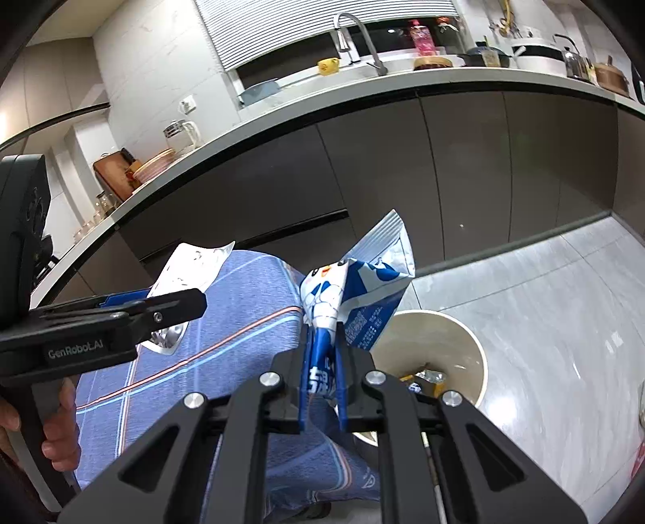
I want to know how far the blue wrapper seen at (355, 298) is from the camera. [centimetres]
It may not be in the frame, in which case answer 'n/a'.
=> About 12.9 centimeters from the camera.
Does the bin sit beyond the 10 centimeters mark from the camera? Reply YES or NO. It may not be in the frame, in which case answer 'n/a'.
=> YES
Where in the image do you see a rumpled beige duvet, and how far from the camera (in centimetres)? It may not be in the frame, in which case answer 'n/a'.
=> n/a
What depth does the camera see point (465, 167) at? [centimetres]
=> I'd say 70.7 centimeters.
